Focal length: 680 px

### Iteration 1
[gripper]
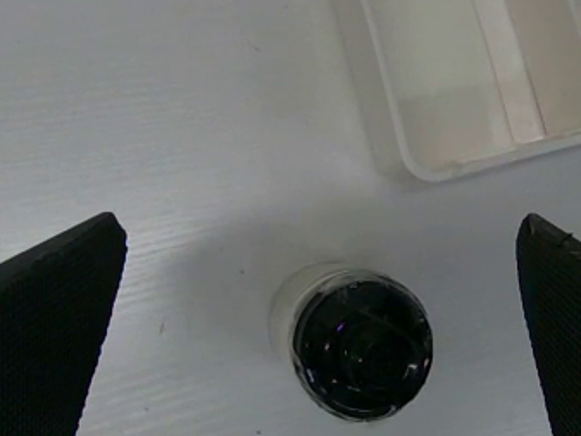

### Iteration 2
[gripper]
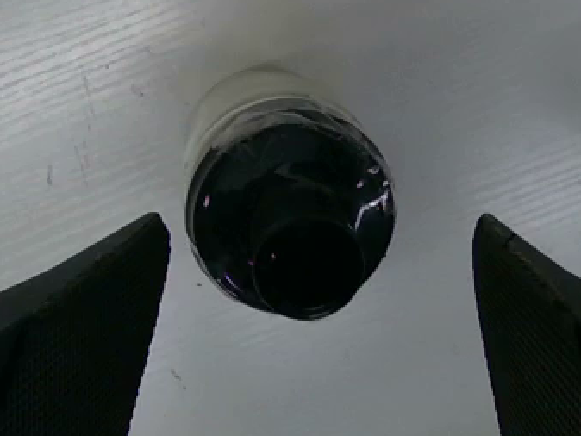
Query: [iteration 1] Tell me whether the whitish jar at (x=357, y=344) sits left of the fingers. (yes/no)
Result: No
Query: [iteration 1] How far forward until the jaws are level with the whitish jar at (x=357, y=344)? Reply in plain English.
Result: 24 millimeters.
